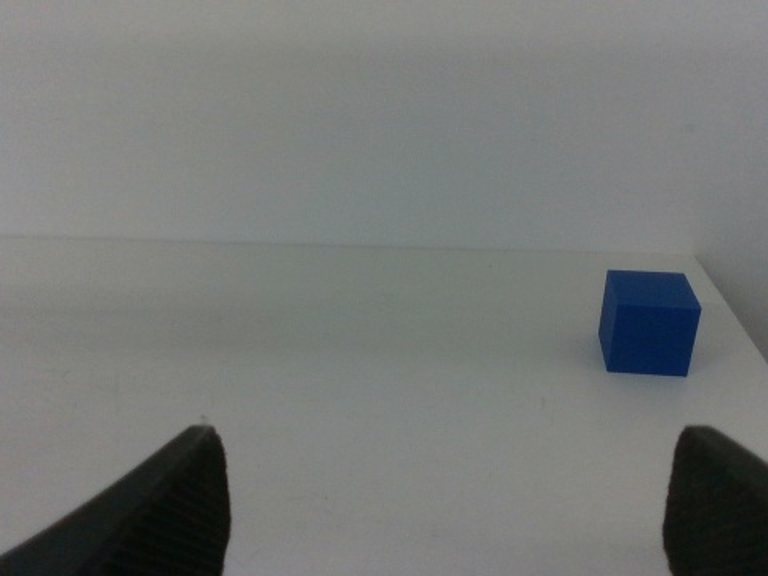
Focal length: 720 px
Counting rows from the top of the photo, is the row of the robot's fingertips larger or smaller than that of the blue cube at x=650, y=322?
larger
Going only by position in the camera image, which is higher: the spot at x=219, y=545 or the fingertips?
the fingertips
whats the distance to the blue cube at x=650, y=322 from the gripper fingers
36.6 centimeters
